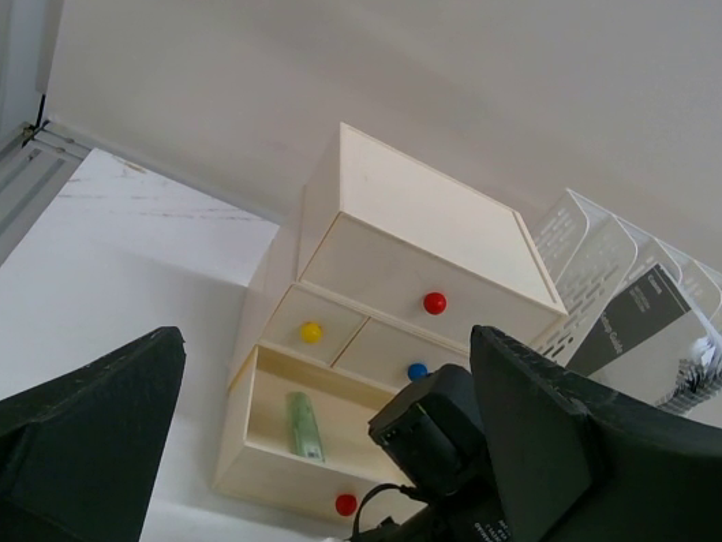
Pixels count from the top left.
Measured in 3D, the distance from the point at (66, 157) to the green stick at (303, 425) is 0.470 metres.
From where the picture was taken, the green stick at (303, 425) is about 0.531 metres away.
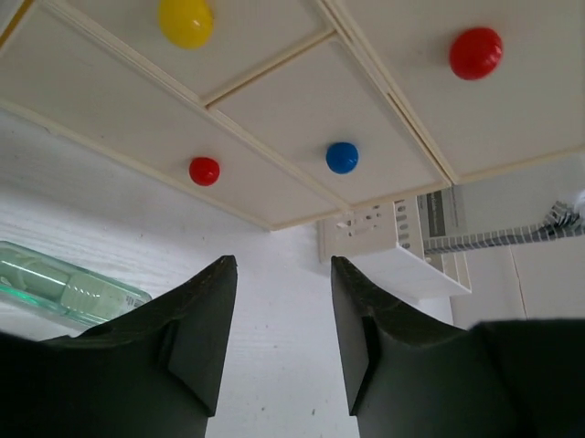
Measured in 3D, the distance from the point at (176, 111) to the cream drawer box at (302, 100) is 0.063 metres.
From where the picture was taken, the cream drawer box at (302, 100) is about 0.171 metres away.
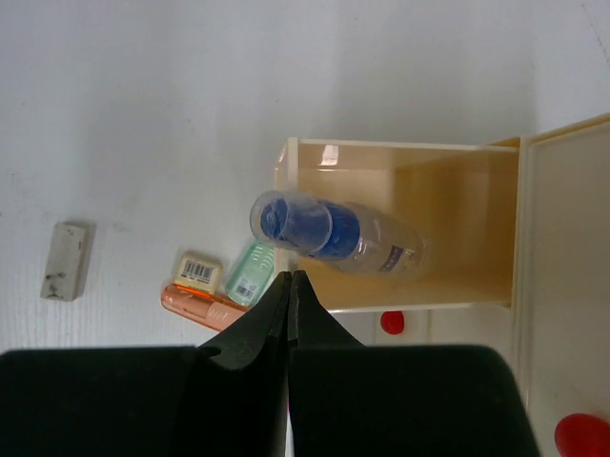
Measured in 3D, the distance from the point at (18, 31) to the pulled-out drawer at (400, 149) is 0.281 metres.
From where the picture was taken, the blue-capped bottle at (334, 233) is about 0.142 metres away.
